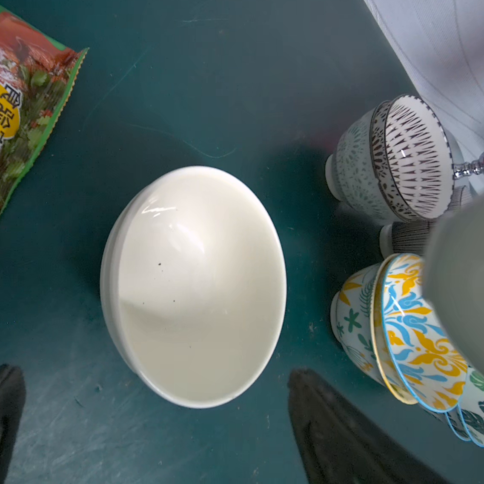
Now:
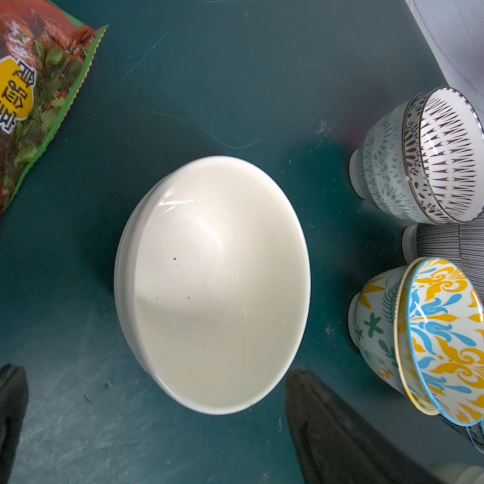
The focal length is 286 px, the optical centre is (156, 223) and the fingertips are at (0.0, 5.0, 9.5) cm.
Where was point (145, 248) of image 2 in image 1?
[130, 255]
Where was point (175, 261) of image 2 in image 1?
[160, 266]
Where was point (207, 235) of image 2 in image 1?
[190, 240]
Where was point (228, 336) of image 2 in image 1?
[212, 335]
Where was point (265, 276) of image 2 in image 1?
[245, 278]
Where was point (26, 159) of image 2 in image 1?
[14, 175]
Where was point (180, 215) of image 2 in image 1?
[163, 222]
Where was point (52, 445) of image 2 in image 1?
[46, 449]
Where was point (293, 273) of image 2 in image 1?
[271, 274]
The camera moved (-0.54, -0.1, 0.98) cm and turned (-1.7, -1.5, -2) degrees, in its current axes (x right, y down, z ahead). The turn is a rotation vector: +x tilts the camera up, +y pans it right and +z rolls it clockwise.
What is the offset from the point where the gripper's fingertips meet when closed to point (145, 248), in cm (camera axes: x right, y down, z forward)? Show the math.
Match in image 1: (130, 255)
Lens distortion: small
With the camera's turn undone = (130, 255) rotated by (1.7, 1.5, 2) degrees = (137, 246)
Shift in x = 137 - 145 = -8 px, too small to triangulate
Estimated depth ≈ 17.5 cm
Right of the camera = (x - centre x) · depth / focal length = (145 - 156) · 17.5 / 286 = -0.7 cm
Down from the camera = (y - centre y) · depth / focal length = (248 - 223) · 17.5 / 286 = 1.5 cm
From the fingertips = (right, down, depth) - fingertips = (-0.7, 1.5, 17.5) - (0.0, 5.0, 9.5) = (-0.7, -3.5, 8.0) cm
Between the fingers? no
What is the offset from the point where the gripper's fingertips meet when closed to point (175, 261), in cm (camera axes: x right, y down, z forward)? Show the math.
Match in image 1: (160, 266)
Lens distortion: small
With the camera's turn undone = (160, 266) rotated by (1.7, 1.5, 2) degrees = (166, 258)
Shift in x = 166 - 175 = -9 px, too small to triangulate
Estimated depth ≈ 18.4 cm
Right of the camera = (x - centre x) · depth / focal length = (175 - 156) · 18.4 / 286 = 1.2 cm
Down from the camera = (y - centre y) · depth / focal length = (261 - 223) · 18.4 / 286 = 2.4 cm
From the fingertips = (right, down, depth) - fingertips = (1.2, 2.4, 18.4) - (0.0, 5.0, 9.5) = (1.2, -2.6, 8.9) cm
Between the fingers? no
